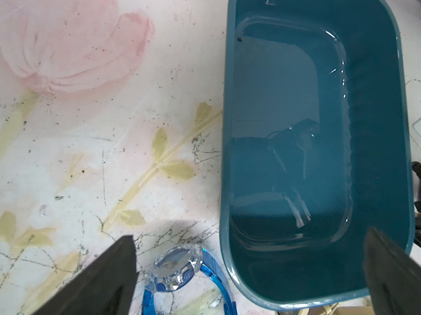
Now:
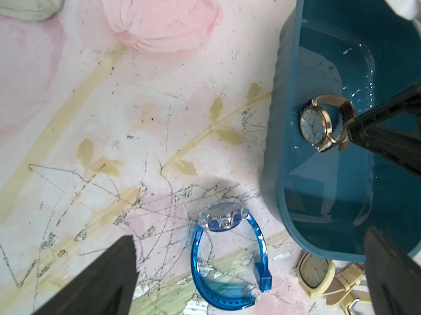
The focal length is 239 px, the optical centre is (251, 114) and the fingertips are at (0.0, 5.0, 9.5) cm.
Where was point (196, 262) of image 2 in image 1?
out of view
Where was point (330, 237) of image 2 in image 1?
[301, 270]
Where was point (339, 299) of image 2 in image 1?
out of view
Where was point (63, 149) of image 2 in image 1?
out of view
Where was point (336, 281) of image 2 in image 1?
[316, 309]
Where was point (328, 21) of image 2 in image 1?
[284, 11]
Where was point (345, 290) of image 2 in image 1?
[327, 313]
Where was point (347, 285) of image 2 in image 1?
[328, 308]
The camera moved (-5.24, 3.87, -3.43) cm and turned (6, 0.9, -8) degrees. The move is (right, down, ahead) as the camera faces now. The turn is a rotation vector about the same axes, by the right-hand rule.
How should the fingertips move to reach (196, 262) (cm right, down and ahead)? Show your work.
Same point in image 1: out of view, so can't triangulate
Depth ~ 19.2 cm
Right of the camera ~ -4.5 cm
Down from the camera ~ 11.2 cm
Offset = (right, down, depth) - fingertips = (-4.5, 11.2, 19.2) - (0.0, 5.0, 9.5) = (-4.5, 6.2, 9.7) cm
Between the fingers? no
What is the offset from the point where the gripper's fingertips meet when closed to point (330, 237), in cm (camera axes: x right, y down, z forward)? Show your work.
Same point in image 1: (301, 270)
Lens distortion: small
Corrected for the turn = (301, 270) rotated by (-6, -0.9, 8) degrees = (275, 314)
Shift in y = 314 - 237 = 77 px
Pixels from centre = 314 - 114 = 200 px
Depth = (focal length * move down - pixels from centre * move ahead) / shift = (239 * 3.87 - 200 * (-3.43)) / 77 = (924.93 - (-686)) / 77 = 1610.93 / 77 = 20.9 cm
Right of the camera ~ 6.9 cm
Down from the camera ~ 10.1 cm
Offset = (right, down, depth) - fingertips = (6.9, 10.1, 20.9) - (0.0, 5.0, 9.5) = (6.9, 5.1, 11.4) cm
Between the fingers? no
